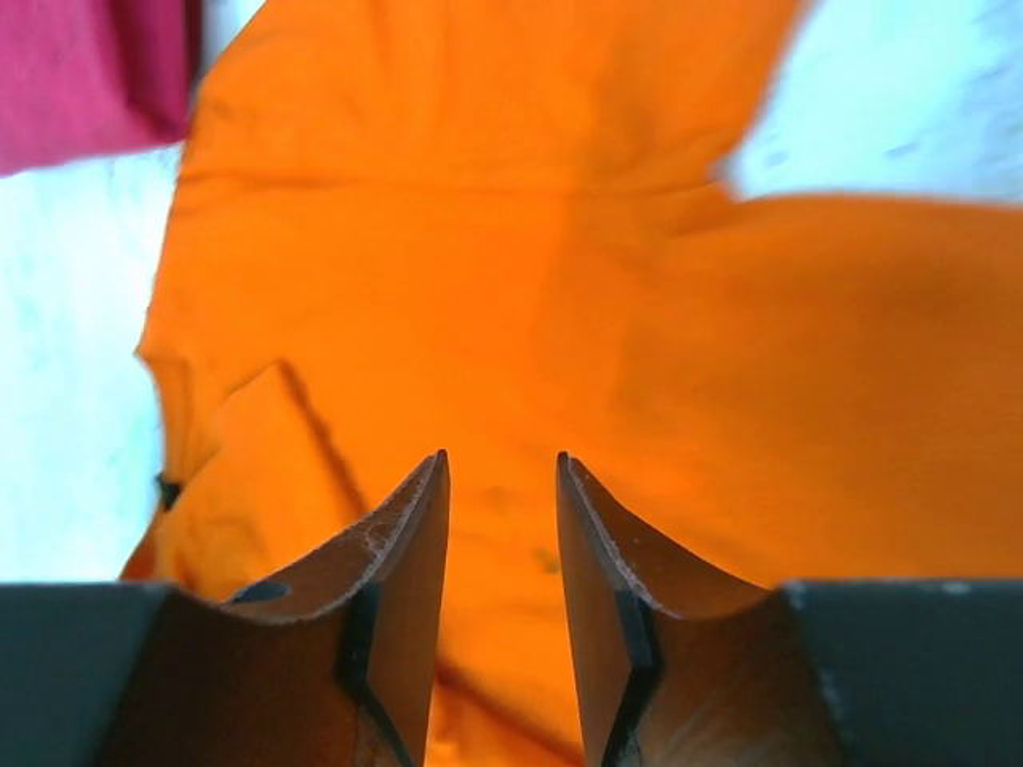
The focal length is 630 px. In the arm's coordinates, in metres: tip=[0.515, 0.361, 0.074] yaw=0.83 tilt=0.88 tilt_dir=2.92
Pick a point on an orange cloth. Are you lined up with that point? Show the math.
Orange cloth: pixel (456, 232)
Spot straight below the gripper: (591, 431)
Error right in the image ≈ -0.048 m
Error up in the image ≈ 0.063 m
Image right, in the arm's axes = (cos(yaw), sin(yaw)) = (cos(0.83), sin(0.83)) = (0.675, 0.738)
Image up, in the arm's axes = (-sin(yaw), cos(yaw)) = (-0.738, 0.675)
Move = error right × image right + error up × image up = -0.048 × (0.675, 0.738) + 0.063 × (-0.738, 0.675) = (-0.079, 0.007) m
New position = tip + move = (0.515, 0.361) + (-0.079, 0.007) = (0.436, 0.368) m
Length of the move = √((-0.079)² + 0.007²) = 0.079 m
Lined up (within 0.02 m)? 0.079 ≥ 0.02, so no
